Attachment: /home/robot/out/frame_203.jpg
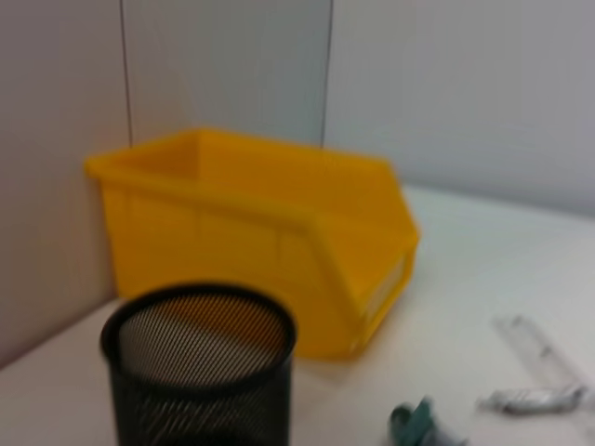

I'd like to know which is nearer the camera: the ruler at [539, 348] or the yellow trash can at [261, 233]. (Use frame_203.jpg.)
The yellow trash can
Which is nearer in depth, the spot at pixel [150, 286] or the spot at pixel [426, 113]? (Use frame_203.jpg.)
The spot at pixel [150, 286]
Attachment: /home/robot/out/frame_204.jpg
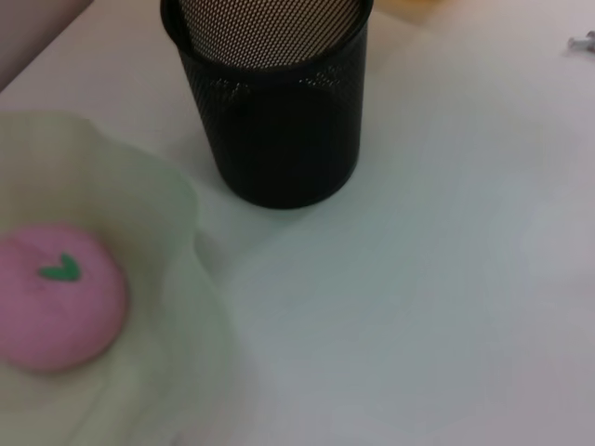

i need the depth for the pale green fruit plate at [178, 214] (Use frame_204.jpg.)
24.3 cm
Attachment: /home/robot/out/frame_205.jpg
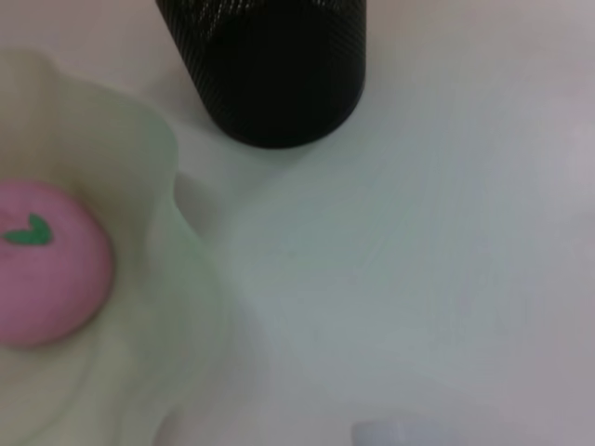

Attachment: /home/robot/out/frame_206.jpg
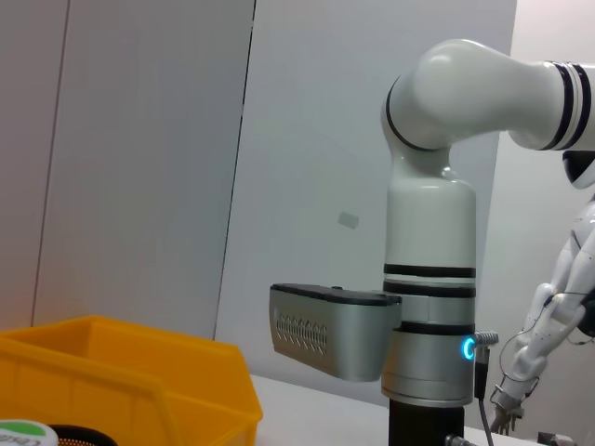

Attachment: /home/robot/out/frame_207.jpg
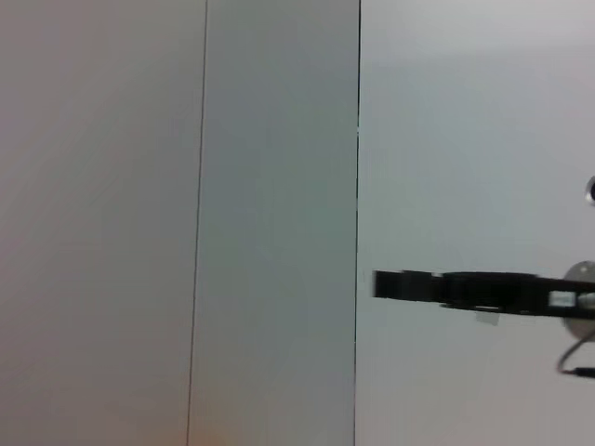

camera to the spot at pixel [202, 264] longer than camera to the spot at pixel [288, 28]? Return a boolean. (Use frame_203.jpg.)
False
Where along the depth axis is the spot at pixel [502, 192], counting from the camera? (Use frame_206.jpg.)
248.4 cm
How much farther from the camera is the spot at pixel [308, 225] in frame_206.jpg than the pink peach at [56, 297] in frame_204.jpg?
66.3 cm
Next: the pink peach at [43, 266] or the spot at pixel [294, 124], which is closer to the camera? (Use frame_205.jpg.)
The pink peach at [43, 266]
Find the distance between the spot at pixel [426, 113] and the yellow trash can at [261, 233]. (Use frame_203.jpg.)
46.3 cm
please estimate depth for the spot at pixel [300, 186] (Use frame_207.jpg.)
75.3 cm
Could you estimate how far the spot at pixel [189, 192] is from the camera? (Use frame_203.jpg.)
37.1 cm
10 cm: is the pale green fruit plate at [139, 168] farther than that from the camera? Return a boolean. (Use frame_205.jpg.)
True
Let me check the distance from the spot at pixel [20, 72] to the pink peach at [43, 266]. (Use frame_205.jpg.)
7.7 cm
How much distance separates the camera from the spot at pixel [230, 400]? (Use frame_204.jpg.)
24.9 cm
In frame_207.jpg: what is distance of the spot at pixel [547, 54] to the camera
80.8 cm
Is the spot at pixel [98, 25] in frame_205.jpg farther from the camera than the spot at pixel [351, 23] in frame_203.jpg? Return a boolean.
False
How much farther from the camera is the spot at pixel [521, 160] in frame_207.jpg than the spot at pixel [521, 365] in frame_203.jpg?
41.1 cm
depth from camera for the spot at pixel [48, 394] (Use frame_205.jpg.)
22.1 cm
